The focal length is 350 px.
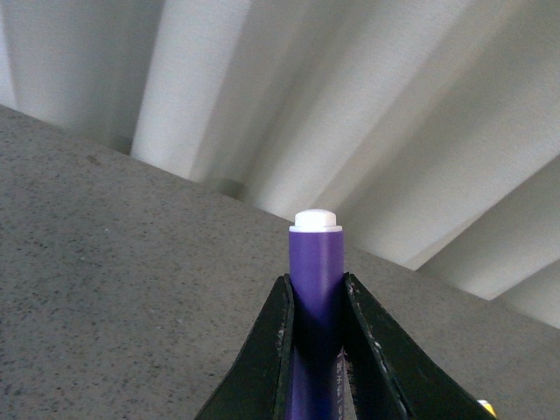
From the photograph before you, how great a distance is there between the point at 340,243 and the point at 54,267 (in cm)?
23.9

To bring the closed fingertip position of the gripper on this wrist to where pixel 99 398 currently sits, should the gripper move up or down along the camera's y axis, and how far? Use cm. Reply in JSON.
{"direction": "down", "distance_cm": 9.0}

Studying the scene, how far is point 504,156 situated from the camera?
34.8 centimetres

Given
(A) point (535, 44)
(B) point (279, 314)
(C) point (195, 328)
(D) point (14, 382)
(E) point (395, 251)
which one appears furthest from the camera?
(E) point (395, 251)

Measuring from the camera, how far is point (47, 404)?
0.196m

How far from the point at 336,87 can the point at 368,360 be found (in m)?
0.291

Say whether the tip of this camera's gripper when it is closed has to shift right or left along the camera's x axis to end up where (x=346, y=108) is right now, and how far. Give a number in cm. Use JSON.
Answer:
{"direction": "right", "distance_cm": 5.3}

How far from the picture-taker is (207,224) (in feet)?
1.145

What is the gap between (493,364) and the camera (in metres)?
0.415

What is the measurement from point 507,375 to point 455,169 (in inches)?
10.13

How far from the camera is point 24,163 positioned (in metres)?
0.298

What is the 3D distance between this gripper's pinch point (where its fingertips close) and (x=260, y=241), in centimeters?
26.7

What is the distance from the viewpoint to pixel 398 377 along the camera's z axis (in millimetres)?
62

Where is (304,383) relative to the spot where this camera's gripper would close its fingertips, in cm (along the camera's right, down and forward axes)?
(-0.2, 2.3, -1.1)

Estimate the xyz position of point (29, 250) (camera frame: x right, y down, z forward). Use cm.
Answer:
(-18.0, 2.6, 24.9)

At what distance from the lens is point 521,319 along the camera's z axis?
0.522m

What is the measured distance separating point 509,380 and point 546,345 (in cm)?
15.0

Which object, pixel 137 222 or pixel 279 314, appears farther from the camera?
pixel 137 222

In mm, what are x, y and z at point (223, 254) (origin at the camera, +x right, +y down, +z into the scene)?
(-53, 37, 332)

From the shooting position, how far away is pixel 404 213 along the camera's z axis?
1.399ft

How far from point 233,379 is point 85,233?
263mm

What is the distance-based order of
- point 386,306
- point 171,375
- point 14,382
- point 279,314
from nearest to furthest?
point 279,314, point 14,382, point 171,375, point 386,306

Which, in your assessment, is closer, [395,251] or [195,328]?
[195,328]

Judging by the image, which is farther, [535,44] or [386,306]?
[386,306]

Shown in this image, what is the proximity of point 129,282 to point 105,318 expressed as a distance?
0.034 metres

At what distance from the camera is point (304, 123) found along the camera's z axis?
0.352 meters

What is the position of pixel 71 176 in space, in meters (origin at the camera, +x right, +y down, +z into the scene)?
(-0.187, -0.035, 0.311)
